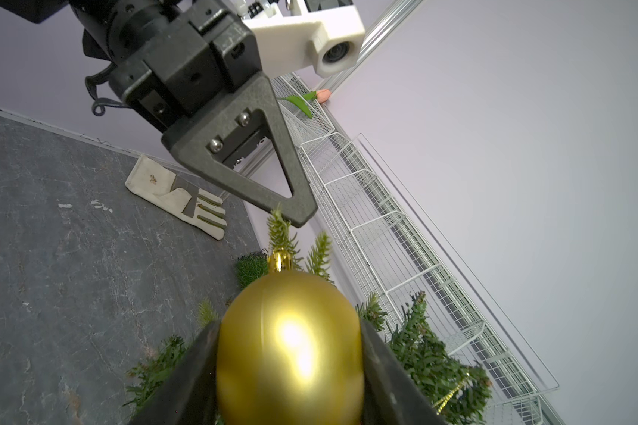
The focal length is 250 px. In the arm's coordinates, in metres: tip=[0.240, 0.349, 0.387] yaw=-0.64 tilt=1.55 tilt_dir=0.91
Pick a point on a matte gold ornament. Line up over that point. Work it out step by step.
Matte gold ornament: at (288, 349)
Where the gripper would land: (285, 337)
Gap right in the picture: about -0.013 m
Gap up in the picture: about -0.016 m
Picture right, in the arm's axes = (cos(yaw), sin(yaw)) = (cos(-0.64), sin(-0.64)) = (0.802, -0.597)
Picture up, in the arm's axes = (-sin(yaw), cos(yaw)) = (0.597, 0.802)
Move = gap right * picture right + gap up * picture up = -0.013 * (0.802, -0.597) + (-0.016) * (0.597, 0.802) = (-0.020, -0.005) m
New position = tip + move = (0.240, 0.349) + (-0.020, -0.005) = (0.220, 0.344) m
Length of the move = sqrt((-0.020)^2 + (-0.005)^2) = 0.021 m
Lined up already (within 0.02 m)? 0.021 >= 0.02, so no
